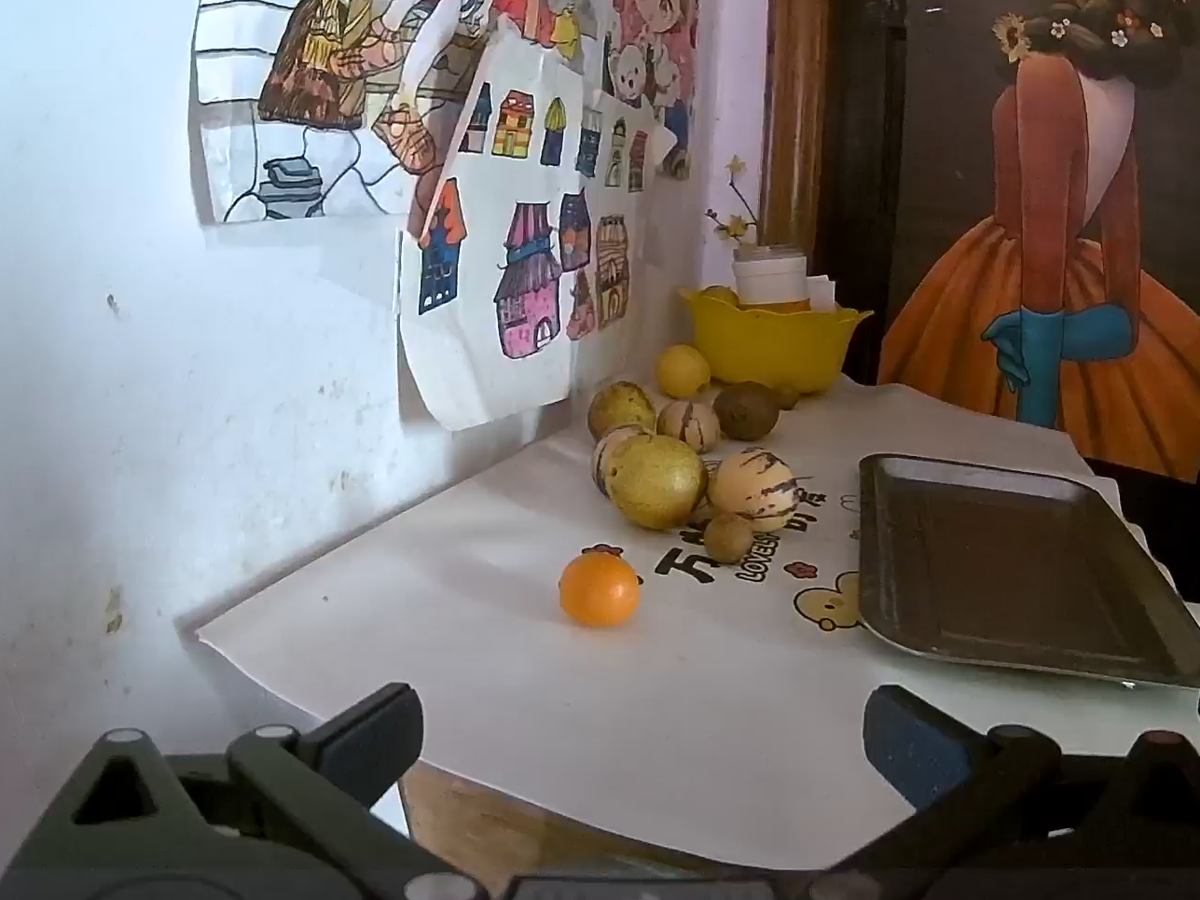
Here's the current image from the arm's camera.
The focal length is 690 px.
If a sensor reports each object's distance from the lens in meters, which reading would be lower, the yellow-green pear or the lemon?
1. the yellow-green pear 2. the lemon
1
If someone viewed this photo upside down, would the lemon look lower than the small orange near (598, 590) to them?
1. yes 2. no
1
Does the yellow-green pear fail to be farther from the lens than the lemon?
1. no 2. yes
2
